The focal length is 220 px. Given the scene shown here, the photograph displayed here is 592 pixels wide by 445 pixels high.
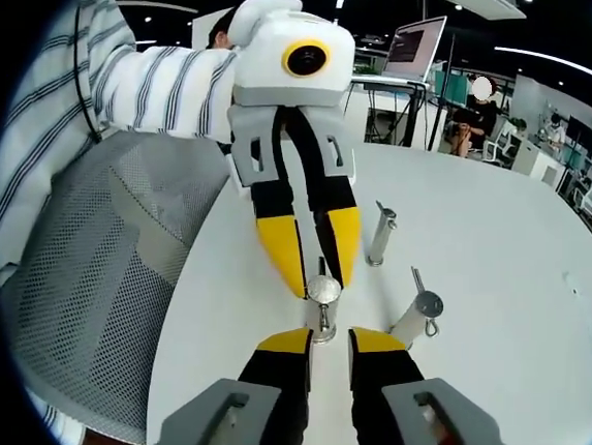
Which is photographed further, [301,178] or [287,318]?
[301,178]

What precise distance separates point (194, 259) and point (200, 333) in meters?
0.091

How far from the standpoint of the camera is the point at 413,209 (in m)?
0.282

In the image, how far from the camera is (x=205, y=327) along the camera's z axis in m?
0.162

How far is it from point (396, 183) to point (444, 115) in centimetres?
182.5

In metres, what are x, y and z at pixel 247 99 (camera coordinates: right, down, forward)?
(-0.033, -0.079, 0.124)

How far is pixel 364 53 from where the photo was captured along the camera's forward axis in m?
3.603

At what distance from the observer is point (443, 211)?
278mm

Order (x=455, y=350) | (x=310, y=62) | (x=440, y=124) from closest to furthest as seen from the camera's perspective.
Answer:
(x=310, y=62)
(x=455, y=350)
(x=440, y=124)

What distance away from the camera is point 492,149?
1.515 m

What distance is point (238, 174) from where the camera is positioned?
4.84 inches

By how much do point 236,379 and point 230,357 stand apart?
0.74 inches

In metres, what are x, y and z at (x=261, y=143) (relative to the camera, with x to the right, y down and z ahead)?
(-0.022, -0.049, 0.130)

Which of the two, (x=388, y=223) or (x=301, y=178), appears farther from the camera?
(x=301, y=178)

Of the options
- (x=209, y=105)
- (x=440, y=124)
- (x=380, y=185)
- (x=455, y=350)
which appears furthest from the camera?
(x=440, y=124)

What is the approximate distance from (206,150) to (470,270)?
1.394 ft

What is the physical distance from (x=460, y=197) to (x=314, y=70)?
35.2cm

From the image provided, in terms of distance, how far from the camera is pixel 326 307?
4.45 inches

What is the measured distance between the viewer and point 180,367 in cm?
13.1

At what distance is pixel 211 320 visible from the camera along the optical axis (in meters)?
0.168

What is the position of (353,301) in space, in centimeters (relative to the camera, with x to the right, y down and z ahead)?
(5.0, 7.0, 17.9)

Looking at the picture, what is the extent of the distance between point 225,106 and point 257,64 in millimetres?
94
